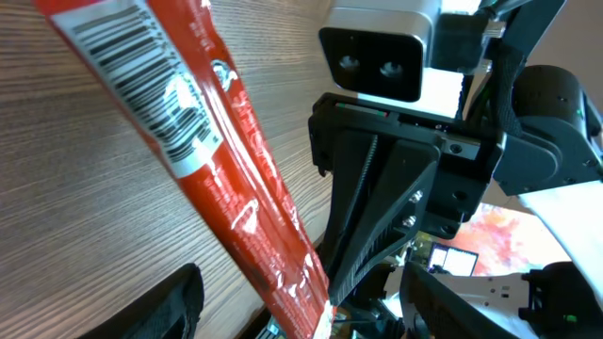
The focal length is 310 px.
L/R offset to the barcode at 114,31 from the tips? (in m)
left 0.031 meters
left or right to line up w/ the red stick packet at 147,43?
left
